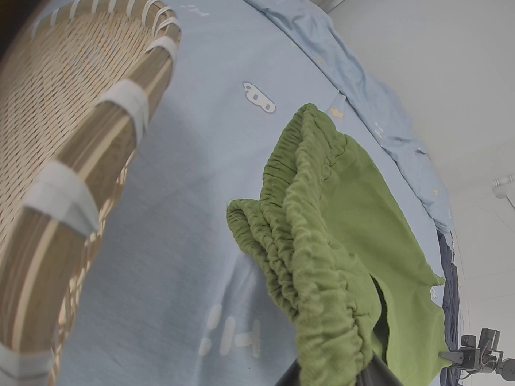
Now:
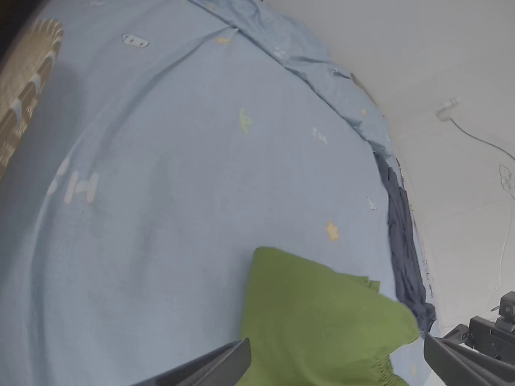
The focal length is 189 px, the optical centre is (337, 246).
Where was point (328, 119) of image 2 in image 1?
[410, 204]
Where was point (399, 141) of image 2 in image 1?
[454, 211]
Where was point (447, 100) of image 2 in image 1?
[504, 176]
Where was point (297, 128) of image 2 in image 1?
hidden
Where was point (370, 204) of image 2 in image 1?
[433, 293]
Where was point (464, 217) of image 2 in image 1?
[506, 301]
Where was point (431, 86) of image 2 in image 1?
[489, 158]
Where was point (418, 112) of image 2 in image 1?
[475, 184]
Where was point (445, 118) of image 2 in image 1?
[501, 195]
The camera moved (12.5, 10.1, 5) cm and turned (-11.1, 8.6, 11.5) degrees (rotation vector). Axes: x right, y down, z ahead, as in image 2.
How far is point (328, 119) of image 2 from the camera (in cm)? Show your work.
Match in image 1: (410, 204)
Lens distortion: too large to triangulate
Depth by eye ≈ 48.0 cm
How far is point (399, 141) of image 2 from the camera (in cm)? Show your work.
Match in image 1: (454, 211)
Lens distortion: too large to triangulate
Depth by eye ≈ 115.6 cm
